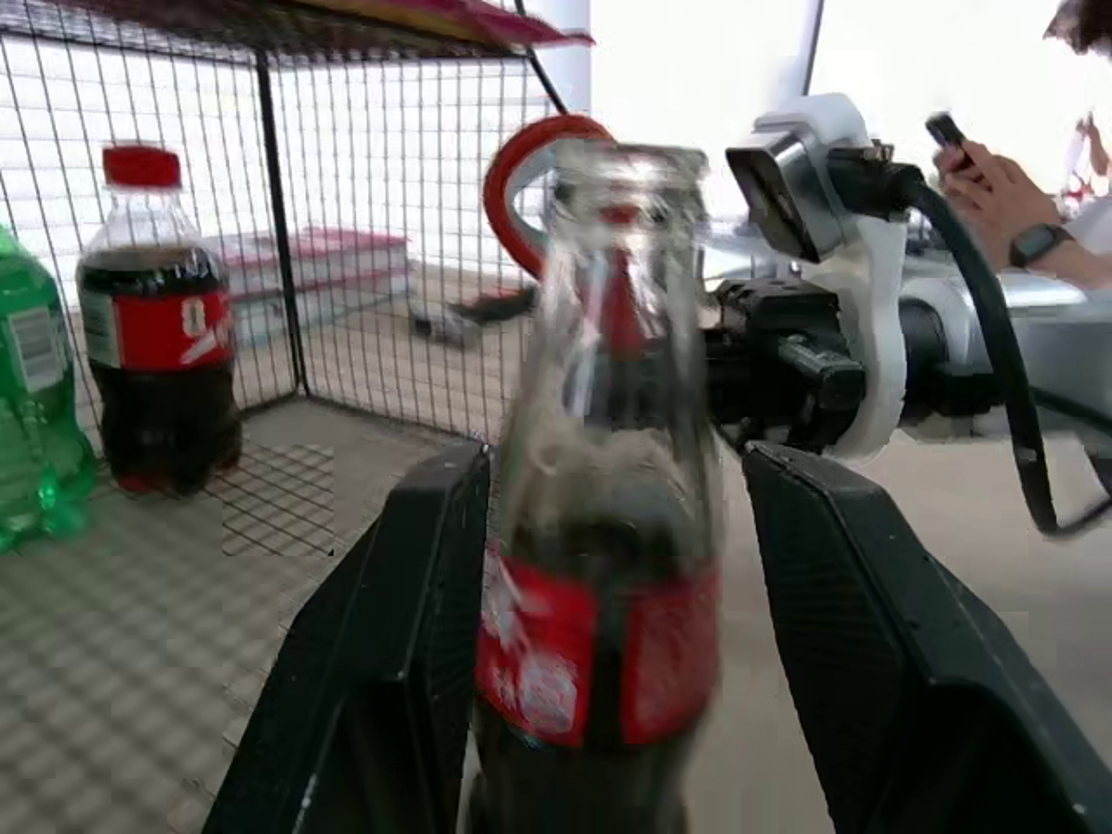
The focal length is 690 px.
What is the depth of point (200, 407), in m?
0.321
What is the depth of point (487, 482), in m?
0.100
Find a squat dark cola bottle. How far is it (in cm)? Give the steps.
Pixel: (157, 308)
Endpoints: (135, 146), (179, 492)
Span in pixels = sqrt((179 - 135)^2 + (492 - 146)^2) = 349 px
True span ≈ 15.8 cm
Depth = focal length * true span / span in pixels = 690 * 15.8 / 349 = 31.2 cm
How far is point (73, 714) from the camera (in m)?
0.207
